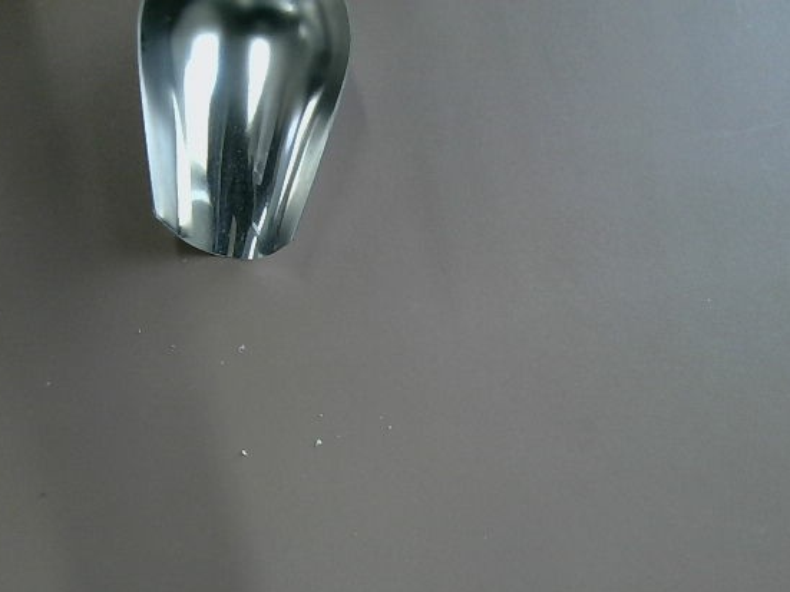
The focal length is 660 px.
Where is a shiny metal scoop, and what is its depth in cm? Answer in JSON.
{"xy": [243, 75], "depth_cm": 31.4}
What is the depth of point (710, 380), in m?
0.36
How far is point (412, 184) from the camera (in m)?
0.35
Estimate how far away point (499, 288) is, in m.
0.35
